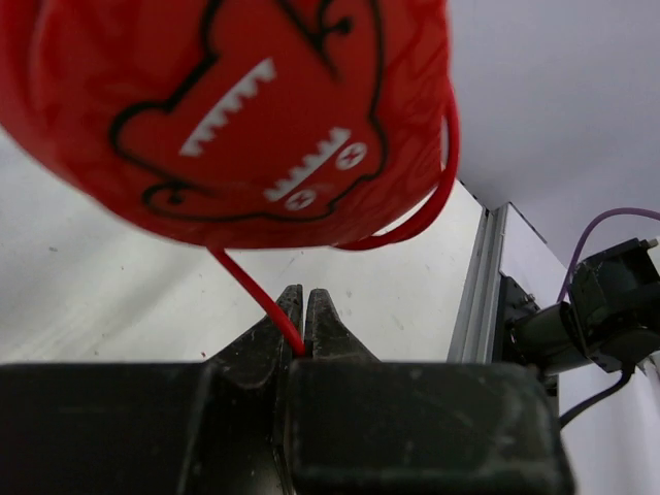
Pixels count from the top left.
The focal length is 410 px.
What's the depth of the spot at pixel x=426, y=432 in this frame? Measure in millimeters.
31
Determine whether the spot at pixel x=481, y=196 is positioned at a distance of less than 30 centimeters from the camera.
no
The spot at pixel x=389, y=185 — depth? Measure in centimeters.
8.3
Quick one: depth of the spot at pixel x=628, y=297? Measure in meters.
0.315
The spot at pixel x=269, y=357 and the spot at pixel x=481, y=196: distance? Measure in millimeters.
630
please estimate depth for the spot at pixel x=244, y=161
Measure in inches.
2.6
